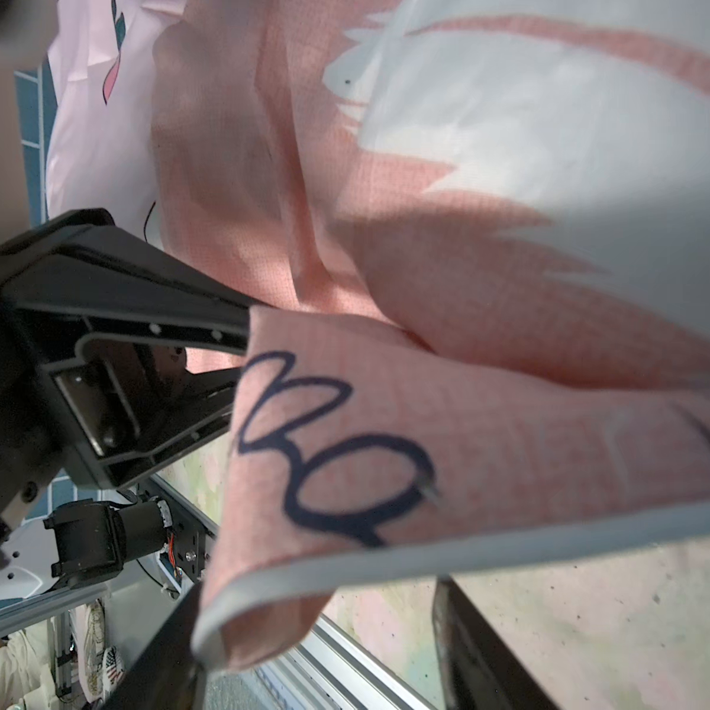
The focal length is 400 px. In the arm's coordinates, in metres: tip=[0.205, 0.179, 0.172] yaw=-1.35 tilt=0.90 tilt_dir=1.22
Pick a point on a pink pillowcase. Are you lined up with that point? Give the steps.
Pink pillowcase: pixel (83, 122)
Going straight down, the gripper lands at: (310, 590)
Error right in the picture ~ -0.350 m
Error up in the picture ~ 0.253 m
Picture right, in the arm's axes = (cos(yaw), sin(yaw)) = (cos(-1.35), sin(-1.35)) = (0.219, -0.976)
Picture up, in the arm's axes = (-sin(yaw), cos(yaw)) = (0.976, 0.219)
Move = error right * picture right + error up * picture up = -0.350 * (0.219, -0.976) + 0.253 * (0.976, 0.219) = (0.170, 0.397) m
Target = tip + move = (0.205, 0.179) + (0.170, 0.397) = (0.375, 0.576) m
Distance to move = sqrt(0.170**2 + 0.397**2) = 0.432 m
Lined up (within 0.02 m)? 0.432 >= 0.02, so no
